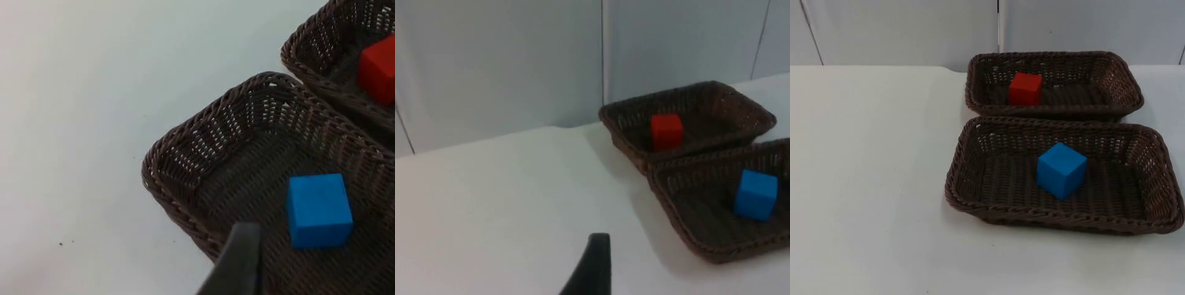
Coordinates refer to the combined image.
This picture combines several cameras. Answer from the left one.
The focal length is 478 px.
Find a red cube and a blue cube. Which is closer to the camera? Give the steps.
Red cube: pixel (389, 69), depth ≈ 51.2 cm
Blue cube: pixel (318, 210), depth ≈ 41.8 cm
Comparison: 41.8 < 51.2
Closer to the camera: blue cube
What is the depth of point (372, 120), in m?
0.48
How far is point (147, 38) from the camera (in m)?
0.64
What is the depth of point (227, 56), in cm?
62.3
